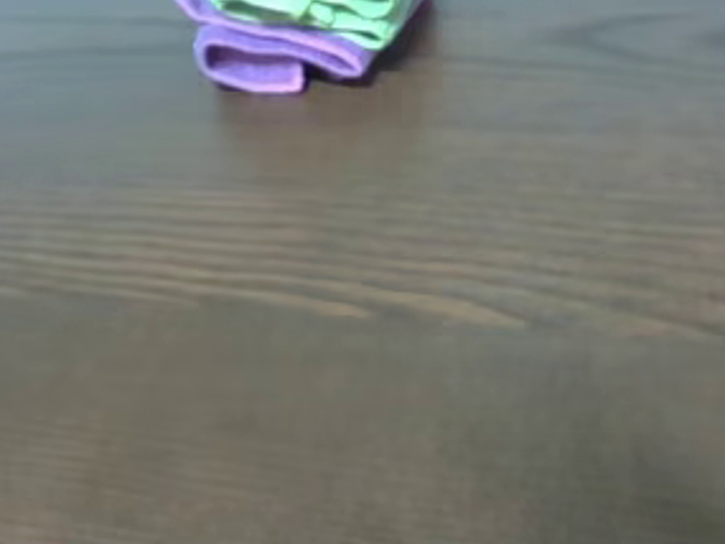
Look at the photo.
Compute the depth of the surface at [660, 100] in camera coordinates. Use cm. Format: JSON
=> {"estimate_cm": 43.3}
Tell me the distance from the camera to the surface at [222, 395]. Use cm. Format: JSON
=> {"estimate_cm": 31.7}
Estimate depth: the surface at [599, 222]. Use cm. Format: JSON
=> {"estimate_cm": 36.2}
